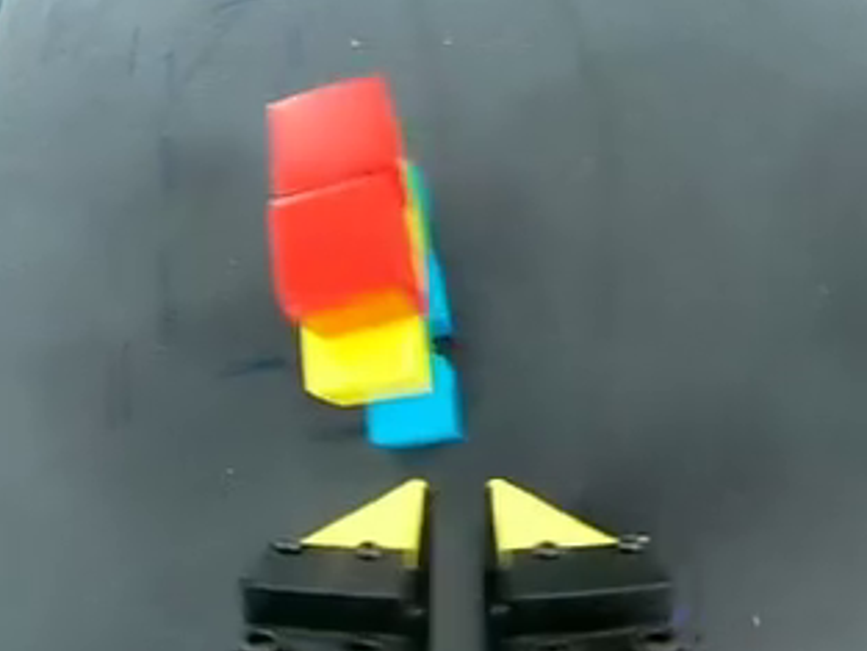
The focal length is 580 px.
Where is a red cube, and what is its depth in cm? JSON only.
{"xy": [333, 131], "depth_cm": 14.4}
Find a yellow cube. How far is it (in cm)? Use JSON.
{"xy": [378, 364], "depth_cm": 15.2}
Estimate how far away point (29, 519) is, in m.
0.23
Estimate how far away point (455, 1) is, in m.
0.31
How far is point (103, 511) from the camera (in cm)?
23.0
